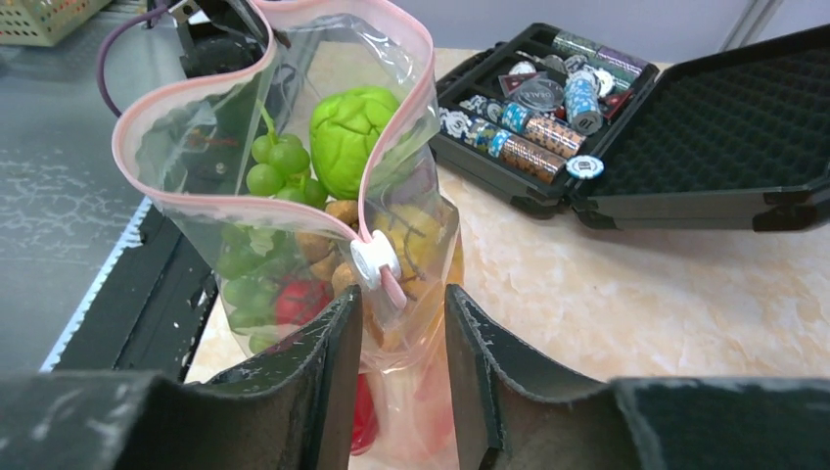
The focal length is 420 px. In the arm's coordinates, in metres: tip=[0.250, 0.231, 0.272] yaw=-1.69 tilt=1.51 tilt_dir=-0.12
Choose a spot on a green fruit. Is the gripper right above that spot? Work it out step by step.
Green fruit: at (352, 115)
Where the gripper would land: (394, 444)
Error right in the picture ≈ -0.028 m
Error up in the picture ≈ 0.115 m
Picture right, in the arm's axes = (cos(yaw), sin(yaw)) = (cos(-1.69), sin(-1.69)) = (-0.119, -0.993)
Picture up, in the arm's axes = (-sin(yaw), cos(yaw)) = (0.993, -0.119)
Move = error right * picture right + error up * picture up = -0.028 * (-0.119, -0.993) + 0.115 * (0.993, -0.119) = (0.118, 0.014) m
New position = tip + move = (0.250, 0.231) + (0.118, 0.014) = (0.368, 0.245) m
Length of the move = sqrt(0.118^2 + 0.014^2) = 0.119 m
Lined up (within 0.02 m)? 0.119 >= 0.02, so no
